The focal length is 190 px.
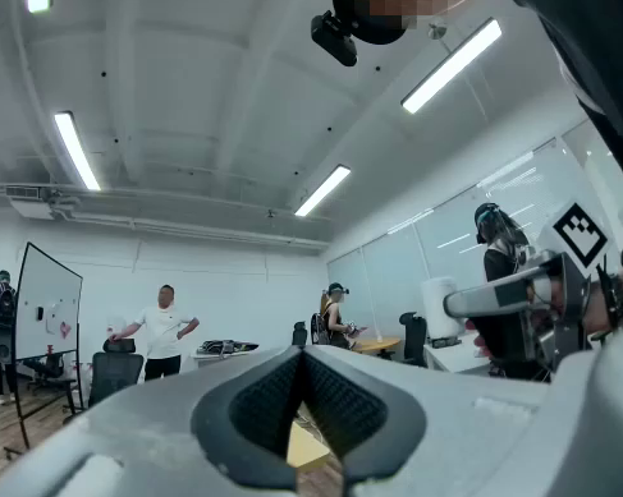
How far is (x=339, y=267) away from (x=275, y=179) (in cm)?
208.8

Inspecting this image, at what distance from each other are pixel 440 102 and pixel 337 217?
2.70 metres

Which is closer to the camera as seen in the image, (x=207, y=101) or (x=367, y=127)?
(x=207, y=101)

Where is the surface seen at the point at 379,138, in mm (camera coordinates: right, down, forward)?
(1039, -1643, 2620)

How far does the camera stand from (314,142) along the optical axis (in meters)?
2.67

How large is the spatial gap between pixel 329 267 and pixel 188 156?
3.35 m

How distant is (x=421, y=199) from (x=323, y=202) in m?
2.14

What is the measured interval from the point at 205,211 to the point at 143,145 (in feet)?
5.31

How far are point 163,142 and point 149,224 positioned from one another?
124.3 centimetres

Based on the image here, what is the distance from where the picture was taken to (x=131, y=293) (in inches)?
88.54

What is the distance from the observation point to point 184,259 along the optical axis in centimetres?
290.9

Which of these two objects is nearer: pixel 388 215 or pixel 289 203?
pixel 388 215

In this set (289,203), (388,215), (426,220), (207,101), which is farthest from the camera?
(289,203)

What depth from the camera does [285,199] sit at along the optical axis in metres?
3.91

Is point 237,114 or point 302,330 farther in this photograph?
point 302,330

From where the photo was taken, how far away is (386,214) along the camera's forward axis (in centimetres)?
297.6

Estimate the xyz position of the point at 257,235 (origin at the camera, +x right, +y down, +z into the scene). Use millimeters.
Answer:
(-913, -218, 3201)

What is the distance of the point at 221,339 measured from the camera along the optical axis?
2.80m

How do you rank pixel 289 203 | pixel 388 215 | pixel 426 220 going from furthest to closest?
pixel 289 203, pixel 388 215, pixel 426 220

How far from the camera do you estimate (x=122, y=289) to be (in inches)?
85.81

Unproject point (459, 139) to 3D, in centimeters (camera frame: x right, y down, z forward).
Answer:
(194.4, -138.9, 199.9)

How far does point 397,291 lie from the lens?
106.15 inches

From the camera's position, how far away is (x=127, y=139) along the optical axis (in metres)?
1.71
